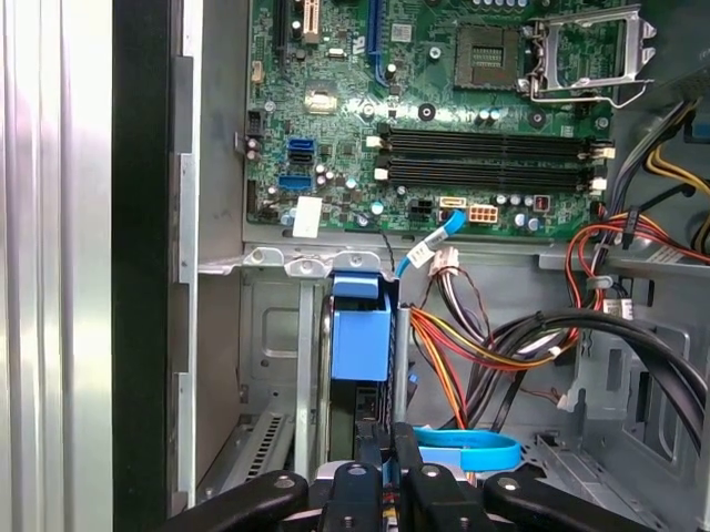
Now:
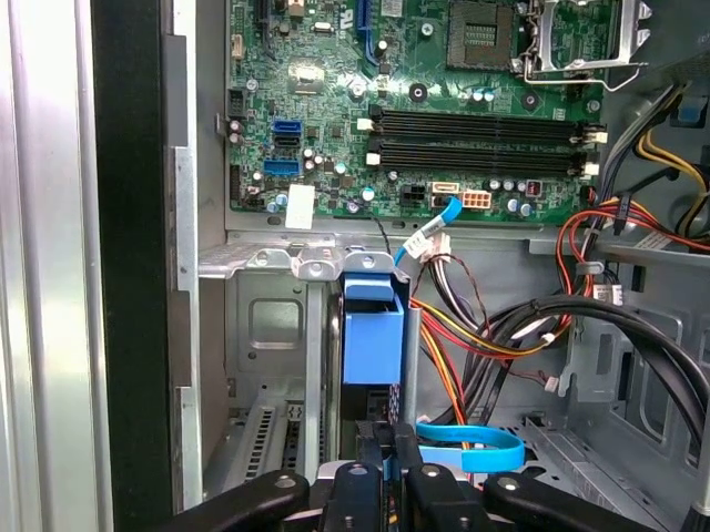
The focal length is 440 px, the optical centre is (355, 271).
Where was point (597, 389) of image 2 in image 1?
[608, 406]
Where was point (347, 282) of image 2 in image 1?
[336, 279]
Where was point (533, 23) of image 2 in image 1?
[538, 45]
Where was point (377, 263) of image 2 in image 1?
[364, 262]
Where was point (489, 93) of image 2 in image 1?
[496, 112]
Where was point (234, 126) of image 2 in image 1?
[252, 144]
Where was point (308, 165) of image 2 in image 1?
[320, 180]
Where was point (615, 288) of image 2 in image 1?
[624, 302]
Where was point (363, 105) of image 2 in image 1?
[373, 124]
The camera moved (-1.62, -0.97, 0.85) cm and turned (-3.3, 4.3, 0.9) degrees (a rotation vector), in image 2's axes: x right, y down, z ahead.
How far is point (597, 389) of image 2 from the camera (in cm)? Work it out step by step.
In image 1: (608, 406)
Lens distortion: small
Corrected for the turn = (608, 406) rotated by (3.3, -4.3, -0.9) degrees = (564, 371)
Shift in x = 564 − 597 = -33 px
Pixels from centre = 564 − 355 = 209 px
Depth = (focal length × move right − pixels from centre × move ahead) ÷ shift = (440 × (-1.62) − 209 × 0.85) ÷ (-33) = (-712.8 − 177.65) ÷ (-33) = -890.45 ÷ (-33) = 27.0 cm
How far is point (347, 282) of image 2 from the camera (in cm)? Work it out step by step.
In image 1: (336, 279)
Lens distortion: small
Corrected for the turn = (336, 279) rotated by (3.3, -4.3, -0.9) degrees = (303, 254)
Shift in x = 303 − 347 = -44 px
Pixels from centre = 303 − 355 = -52 px
Depth = (focal length × move right − pixels from centre × move ahead) ÷ shift = (440 × (-1.62) − (-52) × 0.85) ÷ (-44) = (-712.8 − (-44.2)) ÷ (-44) = -668.6 ÷ (-44) = 15.2 cm
